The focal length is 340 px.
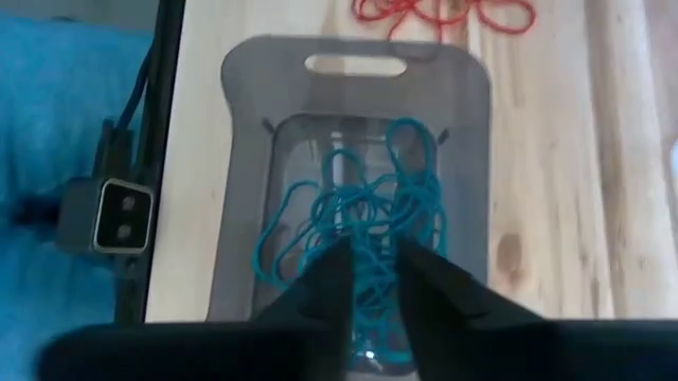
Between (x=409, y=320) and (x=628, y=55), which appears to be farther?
(x=628, y=55)

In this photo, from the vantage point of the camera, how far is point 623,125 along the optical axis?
9.59 inches

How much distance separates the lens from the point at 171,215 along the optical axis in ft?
0.81

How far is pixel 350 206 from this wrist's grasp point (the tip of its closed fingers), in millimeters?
130

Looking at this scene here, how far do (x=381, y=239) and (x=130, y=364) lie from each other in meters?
0.20

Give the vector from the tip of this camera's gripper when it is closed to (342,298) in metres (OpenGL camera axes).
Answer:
(-0.011, -0.003, 0.042)

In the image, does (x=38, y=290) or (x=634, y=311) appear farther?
(x=38, y=290)

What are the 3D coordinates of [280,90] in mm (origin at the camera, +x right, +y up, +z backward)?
(-41, 64, -218)

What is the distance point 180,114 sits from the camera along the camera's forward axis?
0.26 m

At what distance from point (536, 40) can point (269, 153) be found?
0.713 feet

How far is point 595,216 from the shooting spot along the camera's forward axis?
0.766ft

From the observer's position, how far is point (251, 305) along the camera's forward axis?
0.759 ft

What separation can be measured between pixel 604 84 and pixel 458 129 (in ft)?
0.43

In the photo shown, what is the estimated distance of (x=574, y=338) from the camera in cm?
3.5

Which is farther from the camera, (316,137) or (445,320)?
(316,137)

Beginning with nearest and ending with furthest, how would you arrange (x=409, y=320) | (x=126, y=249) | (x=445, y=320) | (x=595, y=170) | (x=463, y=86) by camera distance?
(x=445, y=320) → (x=409, y=320) → (x=463, y=86) → (x=126, y=249) → (x=595, y=170)

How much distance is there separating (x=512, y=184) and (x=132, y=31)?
1.119 ft

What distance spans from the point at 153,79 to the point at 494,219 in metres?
0.28

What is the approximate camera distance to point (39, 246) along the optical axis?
36.0 centimetres

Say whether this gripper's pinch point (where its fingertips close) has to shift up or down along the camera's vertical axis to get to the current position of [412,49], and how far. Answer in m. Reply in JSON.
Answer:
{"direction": "up", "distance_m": 0.091}

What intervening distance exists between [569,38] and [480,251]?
0.577ft

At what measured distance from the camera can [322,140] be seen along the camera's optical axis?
0.25 m

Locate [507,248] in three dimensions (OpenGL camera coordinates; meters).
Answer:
(0.110, -0.039, -0.232)

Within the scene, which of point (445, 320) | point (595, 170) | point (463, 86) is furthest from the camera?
point (595, 170)

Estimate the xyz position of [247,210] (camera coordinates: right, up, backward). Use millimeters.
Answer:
(-69, -13, -243)

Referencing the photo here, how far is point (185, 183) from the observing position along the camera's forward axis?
0.25 meters

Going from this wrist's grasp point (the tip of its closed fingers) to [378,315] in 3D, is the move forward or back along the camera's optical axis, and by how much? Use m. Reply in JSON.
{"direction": "forward", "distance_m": 0.116}
